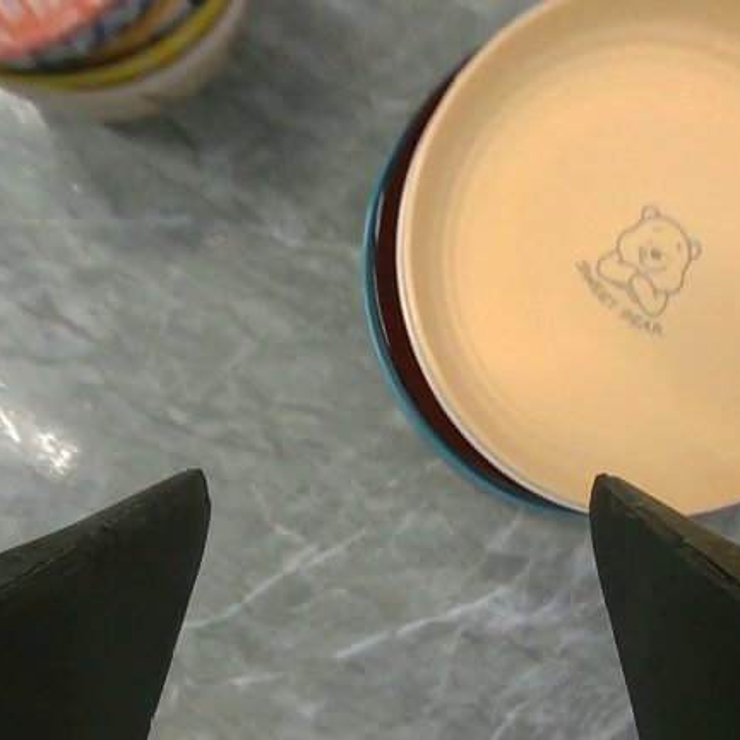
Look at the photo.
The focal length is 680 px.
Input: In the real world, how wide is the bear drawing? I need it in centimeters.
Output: 3.3
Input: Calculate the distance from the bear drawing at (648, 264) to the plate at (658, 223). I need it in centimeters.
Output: 1.8
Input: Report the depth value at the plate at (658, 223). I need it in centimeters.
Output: 27.9
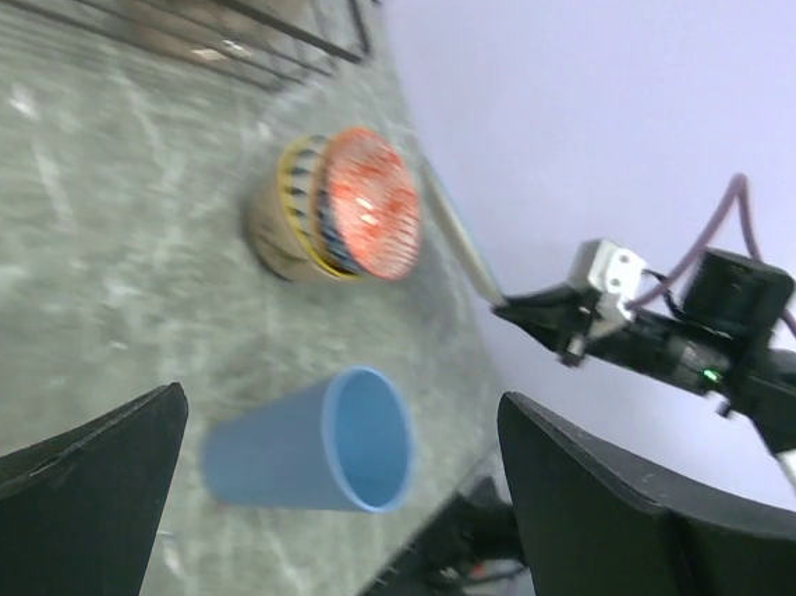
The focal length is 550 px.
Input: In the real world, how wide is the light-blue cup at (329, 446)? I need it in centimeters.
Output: 7.3
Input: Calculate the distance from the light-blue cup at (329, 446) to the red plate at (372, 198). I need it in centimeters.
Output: 26.5
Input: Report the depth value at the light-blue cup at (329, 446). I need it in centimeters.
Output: 29.5
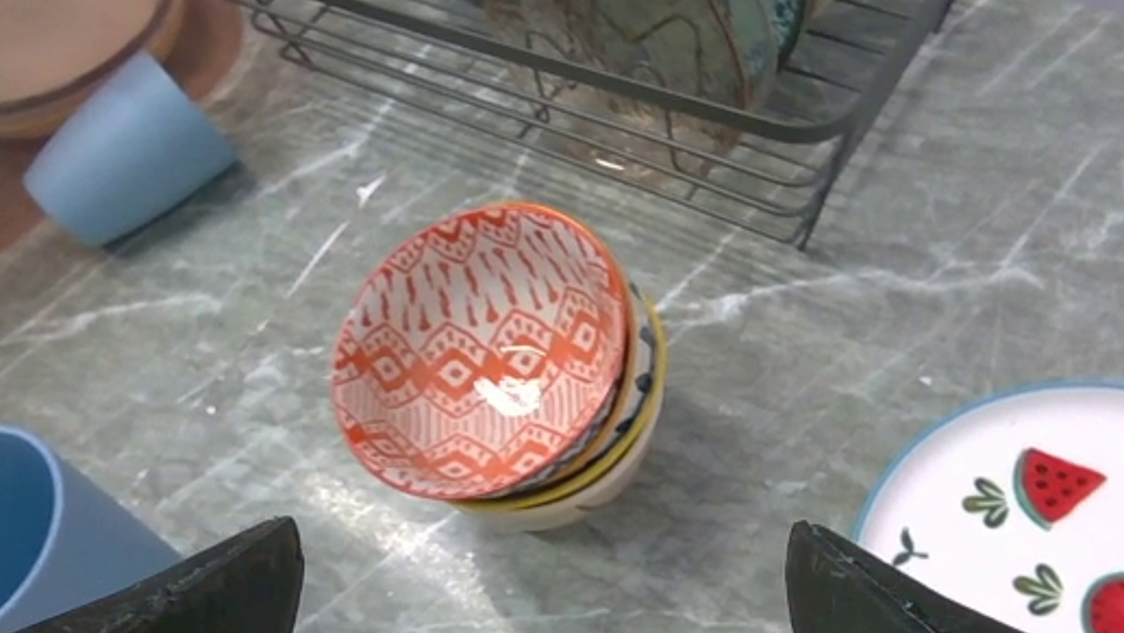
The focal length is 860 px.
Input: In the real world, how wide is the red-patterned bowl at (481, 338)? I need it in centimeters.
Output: 11.8
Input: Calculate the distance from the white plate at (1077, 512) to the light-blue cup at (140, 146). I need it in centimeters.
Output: 51.5
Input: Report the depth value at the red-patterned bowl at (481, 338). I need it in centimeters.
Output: 36.5
